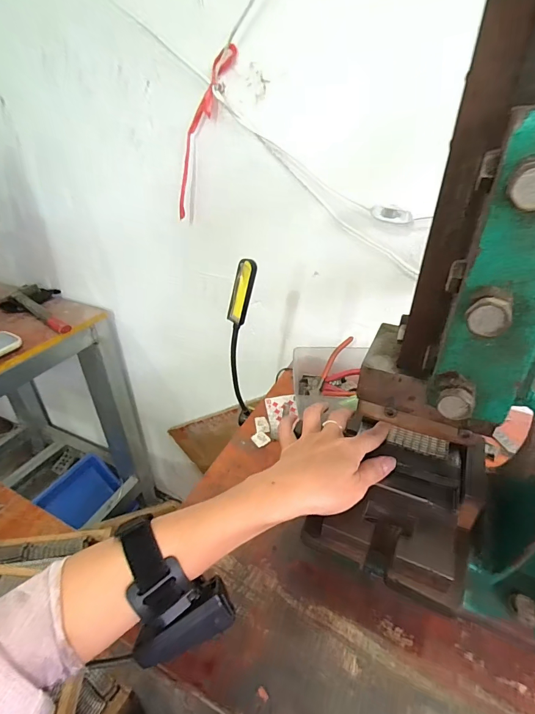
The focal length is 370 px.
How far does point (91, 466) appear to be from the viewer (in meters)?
1.185

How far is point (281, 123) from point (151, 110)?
0.237 meters

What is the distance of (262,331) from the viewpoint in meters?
0.739

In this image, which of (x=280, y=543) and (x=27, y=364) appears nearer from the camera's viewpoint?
(x=280, y=543)

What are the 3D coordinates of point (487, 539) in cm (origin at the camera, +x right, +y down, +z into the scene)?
(19.3, 16.1, 32.4)

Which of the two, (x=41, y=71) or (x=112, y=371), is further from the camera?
(x=112, y=371)

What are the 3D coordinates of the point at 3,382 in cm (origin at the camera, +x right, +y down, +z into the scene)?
(-51.9, 5.0, 72.3)

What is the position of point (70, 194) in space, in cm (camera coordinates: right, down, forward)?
(-42.0, -34.6, 78.4)

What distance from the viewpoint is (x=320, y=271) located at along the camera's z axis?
2.034 ft

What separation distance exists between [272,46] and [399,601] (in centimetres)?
67.9

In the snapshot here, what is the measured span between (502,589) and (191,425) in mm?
767

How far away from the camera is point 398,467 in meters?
0.338

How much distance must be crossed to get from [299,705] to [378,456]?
204mm

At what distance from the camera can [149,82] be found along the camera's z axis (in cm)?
59.5

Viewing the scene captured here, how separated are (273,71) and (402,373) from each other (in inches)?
18.94

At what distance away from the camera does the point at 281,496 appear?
0.891ft

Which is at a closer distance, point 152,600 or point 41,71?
point 152,600

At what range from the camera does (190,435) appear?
39.79 inches

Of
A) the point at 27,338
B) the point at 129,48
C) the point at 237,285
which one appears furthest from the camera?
the point at 27,338

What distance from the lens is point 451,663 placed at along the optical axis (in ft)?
1.021

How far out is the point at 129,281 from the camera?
34.35 inches

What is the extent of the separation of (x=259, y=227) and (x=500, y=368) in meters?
0.514

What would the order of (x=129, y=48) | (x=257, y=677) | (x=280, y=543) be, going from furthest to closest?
(x=129, y=48), (x=280, y=543), (x=257, y=677)
